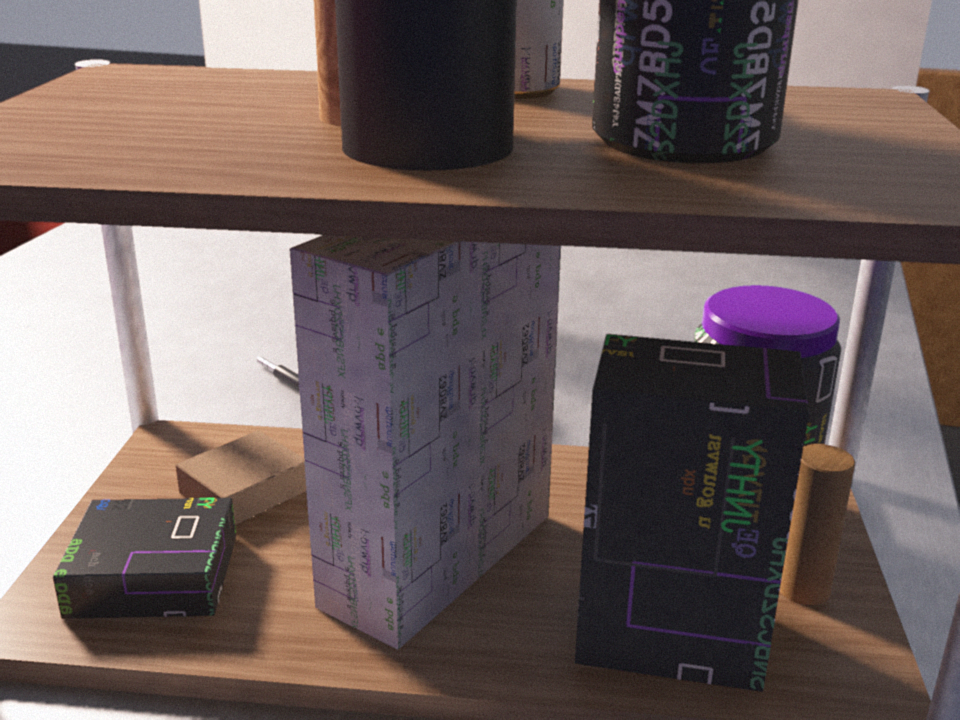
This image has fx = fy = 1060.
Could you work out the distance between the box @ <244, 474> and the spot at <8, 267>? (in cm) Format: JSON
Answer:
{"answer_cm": 56.5}
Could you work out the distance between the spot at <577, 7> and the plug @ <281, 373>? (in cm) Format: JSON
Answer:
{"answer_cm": 71.6}
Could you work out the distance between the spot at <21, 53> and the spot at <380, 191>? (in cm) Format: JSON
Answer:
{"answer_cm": 579.8}
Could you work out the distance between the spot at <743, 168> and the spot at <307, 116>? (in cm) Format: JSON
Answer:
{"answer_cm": 22.4}
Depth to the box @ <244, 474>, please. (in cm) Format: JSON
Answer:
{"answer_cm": 67.3}
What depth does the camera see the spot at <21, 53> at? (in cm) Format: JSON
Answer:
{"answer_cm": 551.8}
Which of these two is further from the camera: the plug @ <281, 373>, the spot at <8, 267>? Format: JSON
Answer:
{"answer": "spot at <8, 267>"}
